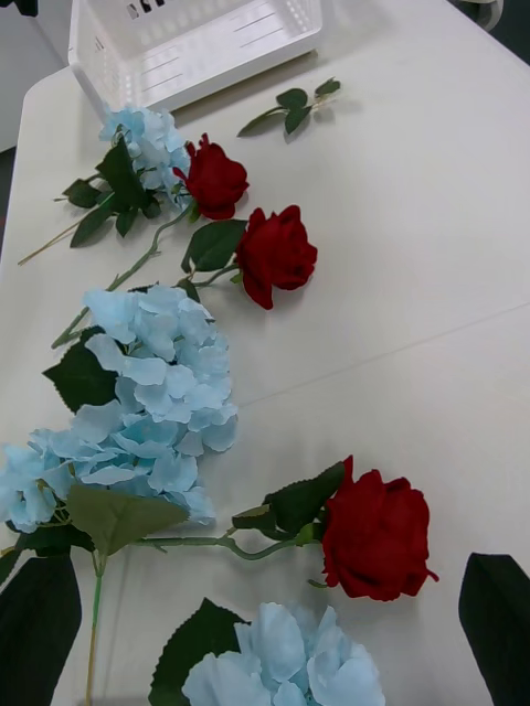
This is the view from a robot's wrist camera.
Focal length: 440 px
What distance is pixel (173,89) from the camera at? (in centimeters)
68.8 cm
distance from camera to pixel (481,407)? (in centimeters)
33.0 cm
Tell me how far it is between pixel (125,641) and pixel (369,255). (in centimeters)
39.5 cm
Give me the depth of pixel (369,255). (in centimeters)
43.2 cm
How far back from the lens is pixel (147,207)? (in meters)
0.561 m
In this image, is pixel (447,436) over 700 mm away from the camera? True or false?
False
